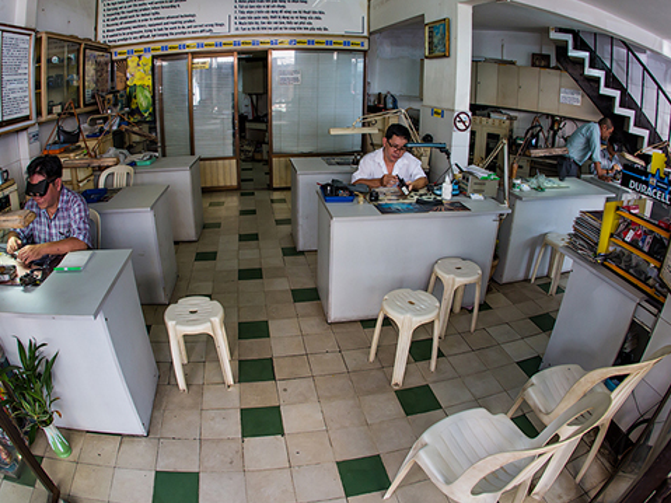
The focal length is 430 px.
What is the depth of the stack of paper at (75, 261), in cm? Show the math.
Edge pixels: (55, 268), (94, 251)
Physical size ≈ 24.9 cm
Size in the image = sqrt((94 - 55)^2 + (268 - 251)^2) = 43 px
Distance from the camera = focal length * physical size / size in the image = 430 * 24.9 / 43 = 249.0 cm
